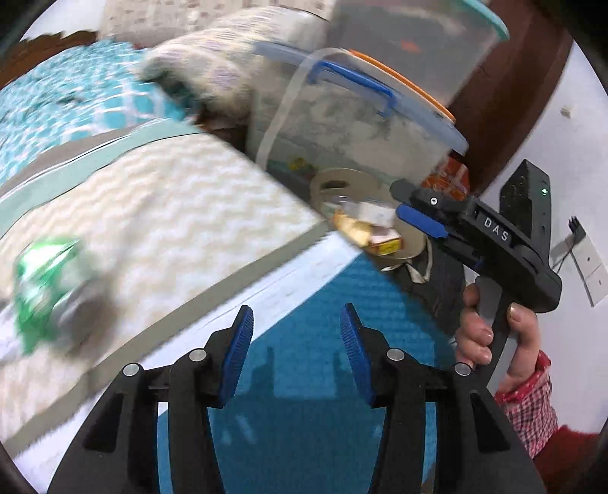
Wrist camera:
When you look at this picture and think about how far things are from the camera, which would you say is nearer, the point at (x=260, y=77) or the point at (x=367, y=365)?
The point at (x=367, y=365).
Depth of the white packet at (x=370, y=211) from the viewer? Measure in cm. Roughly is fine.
Approximately 36cm.
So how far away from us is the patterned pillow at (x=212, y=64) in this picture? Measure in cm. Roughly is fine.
Approximately 35cm.
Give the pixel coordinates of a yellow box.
(x=387, y=245)
